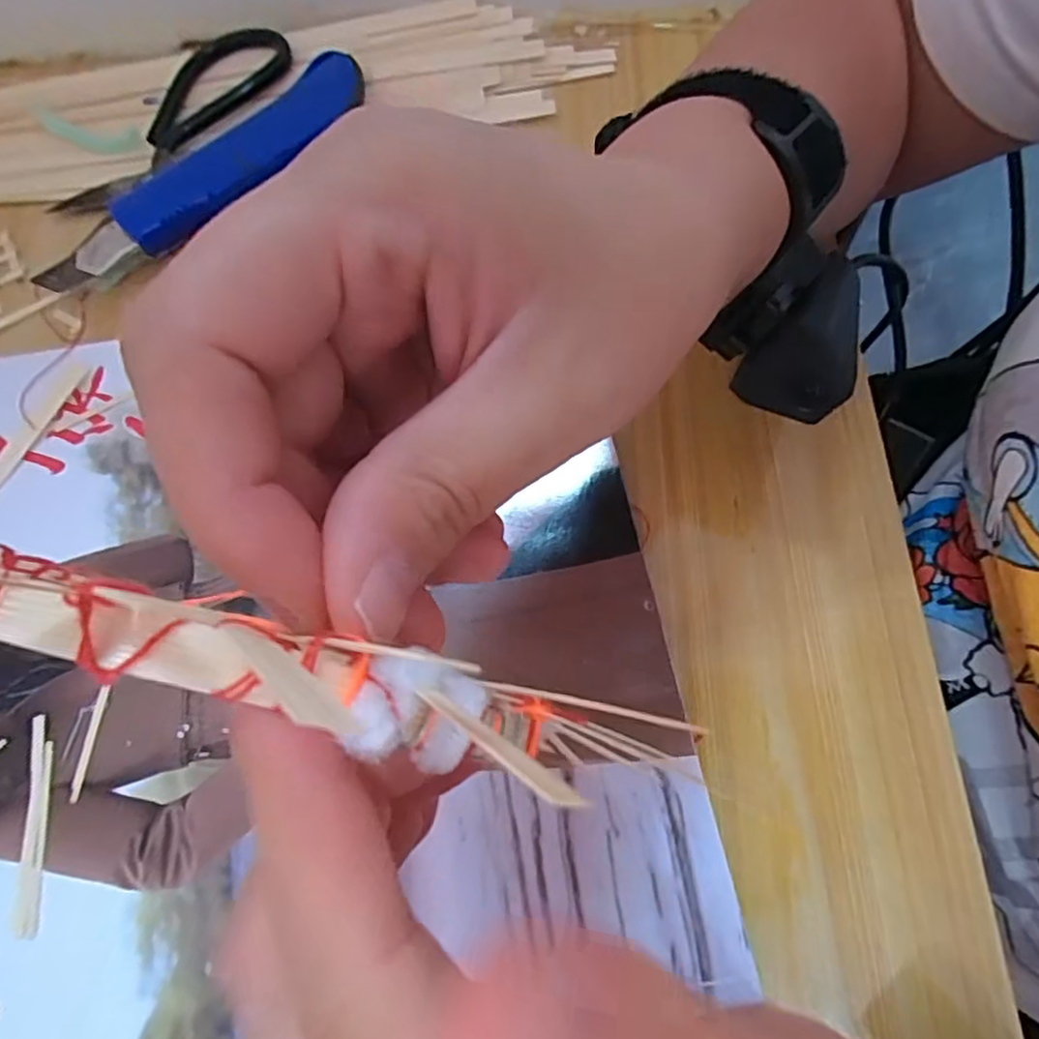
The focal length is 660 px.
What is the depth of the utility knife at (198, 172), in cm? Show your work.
Opposite edges: (50, 291), (359, 66)
Real size across the line of sight ≈ 18.0 cm
Size in pixels = √((359 - 50)² + (291 - 66)²) = 382 px
Depth = focal length × real size / size in pixels = 660 × 18.0 / 382 = 31.1 cm
